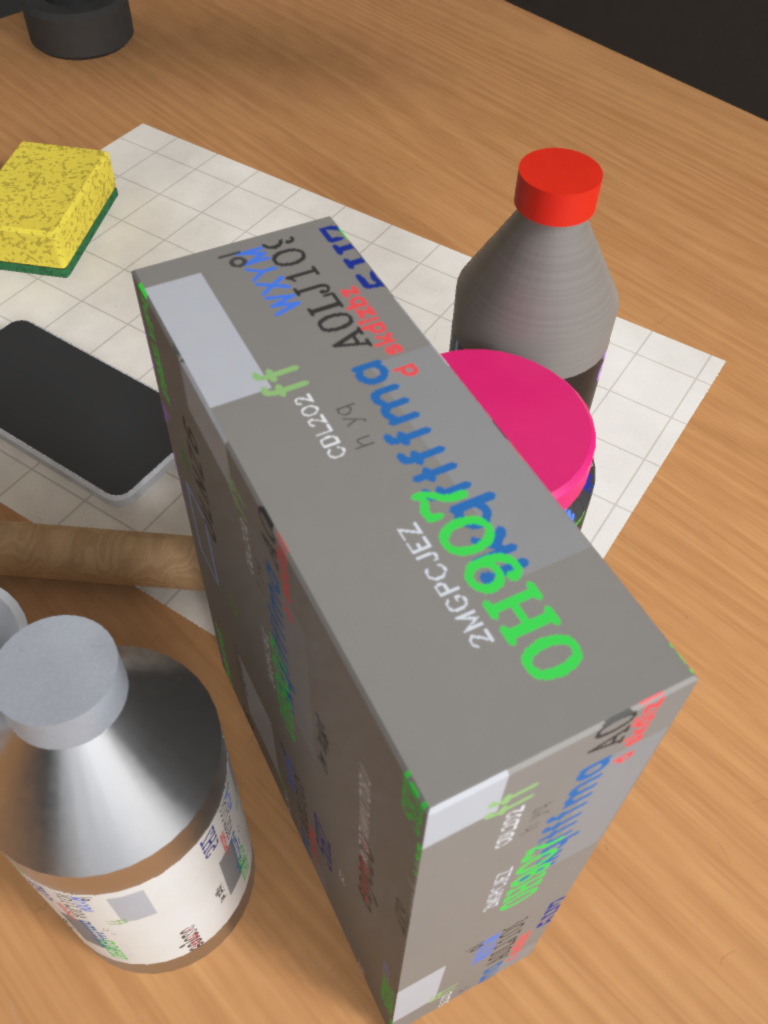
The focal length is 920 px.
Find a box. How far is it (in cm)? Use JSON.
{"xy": [398, 610], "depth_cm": 17.6}
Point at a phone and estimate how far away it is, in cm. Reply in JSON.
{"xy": [81, 415], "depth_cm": 48.1}
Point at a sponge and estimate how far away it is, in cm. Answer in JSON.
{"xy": [52, 206], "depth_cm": 55.4}
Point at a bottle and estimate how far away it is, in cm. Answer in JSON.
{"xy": [120, 795], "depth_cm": 23.6}
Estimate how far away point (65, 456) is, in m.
0.464
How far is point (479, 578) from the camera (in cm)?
18.1
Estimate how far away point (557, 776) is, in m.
0.172
